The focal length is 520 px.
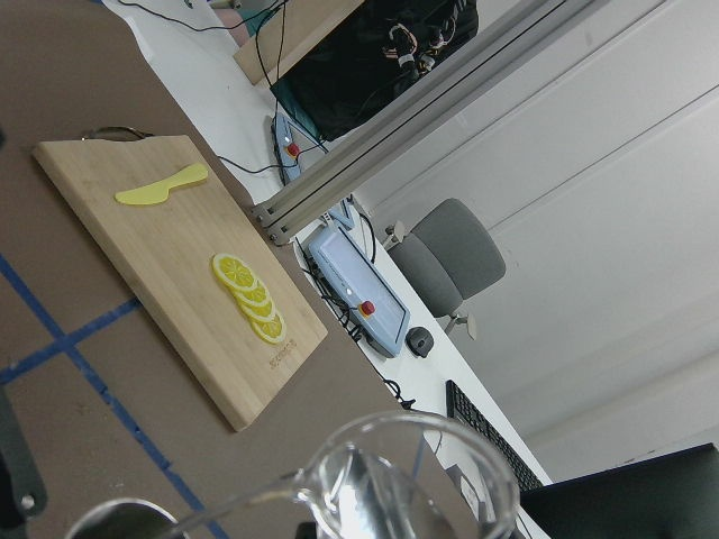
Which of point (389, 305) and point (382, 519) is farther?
point (389, 305)

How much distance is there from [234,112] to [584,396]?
215.7cm

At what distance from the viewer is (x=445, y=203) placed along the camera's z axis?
223.2 cm

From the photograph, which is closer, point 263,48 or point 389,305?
point 389,305

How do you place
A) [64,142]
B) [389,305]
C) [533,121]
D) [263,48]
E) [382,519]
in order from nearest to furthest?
[382,519], [64,142], [389,305], [263,48], [533,121]

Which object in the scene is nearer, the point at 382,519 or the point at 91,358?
the point at 382,519

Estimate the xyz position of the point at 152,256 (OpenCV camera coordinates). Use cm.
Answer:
(-20.8, -1.1, 51.7)

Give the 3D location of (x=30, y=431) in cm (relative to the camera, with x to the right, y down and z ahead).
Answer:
(-22.6, 11.2, 35.4)

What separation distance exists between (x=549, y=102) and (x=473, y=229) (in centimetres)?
70.7

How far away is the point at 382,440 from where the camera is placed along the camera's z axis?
2.289ft

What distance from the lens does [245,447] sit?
50.5 cm

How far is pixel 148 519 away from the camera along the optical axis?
168 millimetres

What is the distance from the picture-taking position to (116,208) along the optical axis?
513mm

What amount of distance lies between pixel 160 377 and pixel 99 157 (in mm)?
238

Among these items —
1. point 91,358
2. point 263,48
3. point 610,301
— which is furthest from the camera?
point 610,301

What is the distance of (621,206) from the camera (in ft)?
7.989

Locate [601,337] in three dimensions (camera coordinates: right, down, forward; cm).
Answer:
(122.9, 35.6, 265.1)

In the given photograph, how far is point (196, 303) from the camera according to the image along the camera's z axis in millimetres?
532

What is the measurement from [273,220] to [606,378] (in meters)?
2.189

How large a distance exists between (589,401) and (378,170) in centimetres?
222.7

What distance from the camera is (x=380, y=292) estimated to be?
3.922 feet

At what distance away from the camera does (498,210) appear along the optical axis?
8.458 ft

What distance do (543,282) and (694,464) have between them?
1.932 m
